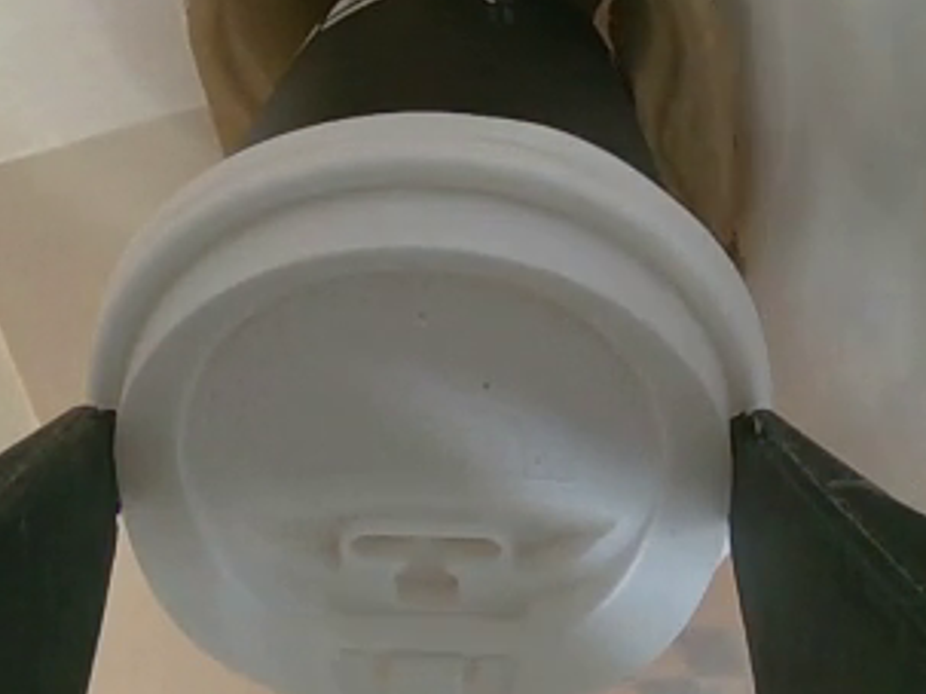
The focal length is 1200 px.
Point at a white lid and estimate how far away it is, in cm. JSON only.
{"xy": [426, 368], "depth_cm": 13.0}
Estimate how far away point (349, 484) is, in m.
0.139
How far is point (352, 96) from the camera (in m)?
0.153
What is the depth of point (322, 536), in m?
0.143
